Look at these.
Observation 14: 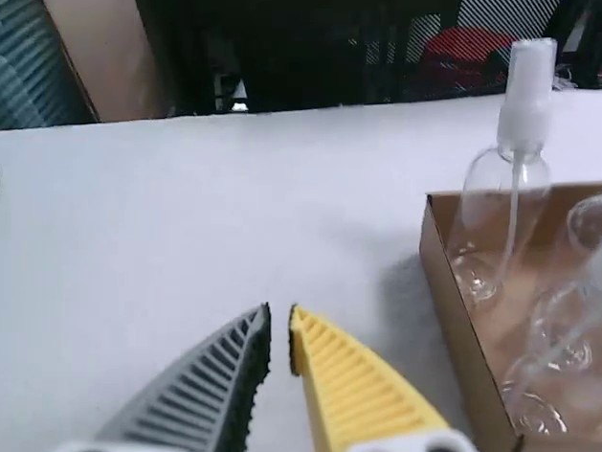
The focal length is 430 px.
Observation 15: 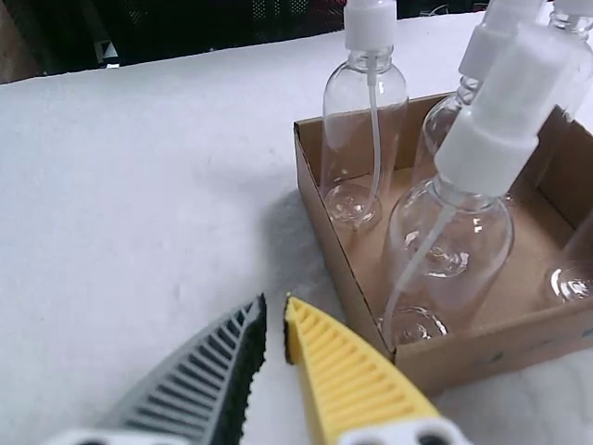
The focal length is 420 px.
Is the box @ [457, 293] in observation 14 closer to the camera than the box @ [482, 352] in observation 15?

nope

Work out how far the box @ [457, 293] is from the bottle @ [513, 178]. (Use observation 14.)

2.7 in

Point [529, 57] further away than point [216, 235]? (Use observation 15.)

nope

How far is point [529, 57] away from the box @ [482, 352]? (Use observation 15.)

5.0 in

